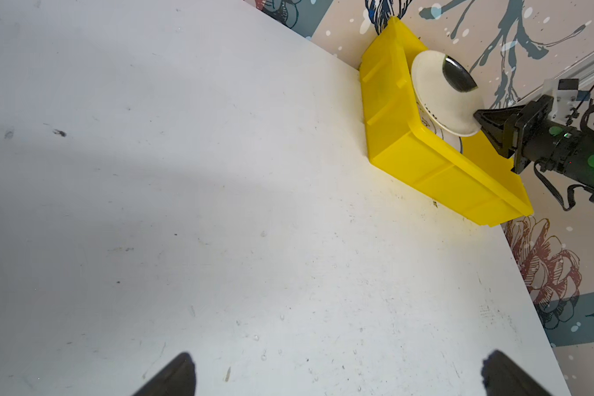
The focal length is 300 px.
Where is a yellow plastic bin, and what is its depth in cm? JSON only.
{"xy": [472, 182], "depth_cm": 47.5}
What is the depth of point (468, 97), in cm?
51.8
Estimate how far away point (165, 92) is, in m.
0.266
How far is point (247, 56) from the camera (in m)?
0.360
